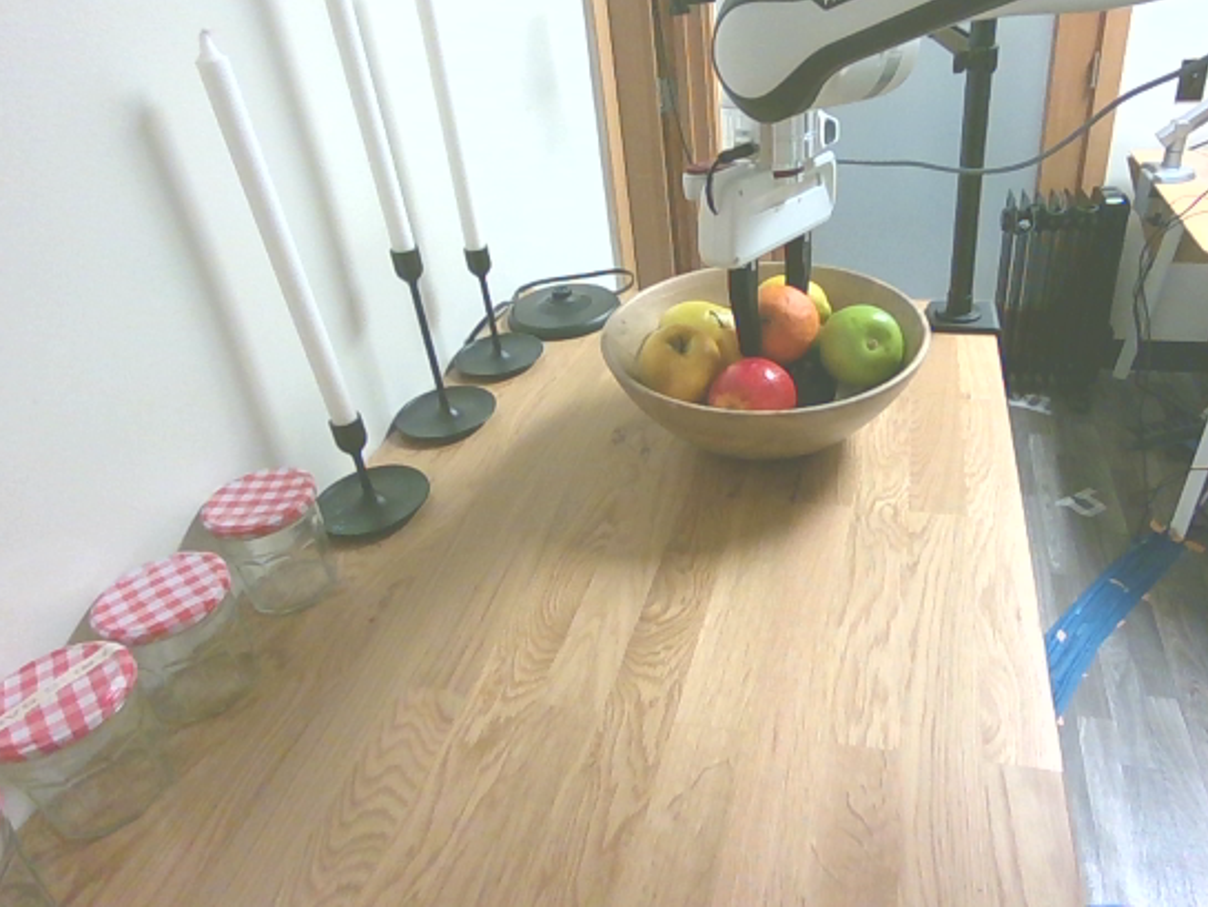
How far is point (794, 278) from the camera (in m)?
0.865
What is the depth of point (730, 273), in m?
0.779
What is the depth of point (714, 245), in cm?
73.0
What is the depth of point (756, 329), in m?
0.800
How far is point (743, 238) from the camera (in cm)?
73.8
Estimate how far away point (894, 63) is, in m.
0.661
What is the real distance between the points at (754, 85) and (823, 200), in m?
0.260
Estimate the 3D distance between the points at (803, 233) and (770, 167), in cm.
10.4
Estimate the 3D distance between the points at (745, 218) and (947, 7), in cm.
25.5
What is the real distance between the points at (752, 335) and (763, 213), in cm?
11.4
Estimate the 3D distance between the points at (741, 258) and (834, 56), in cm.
20.7
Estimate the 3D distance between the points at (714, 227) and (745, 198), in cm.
3.6
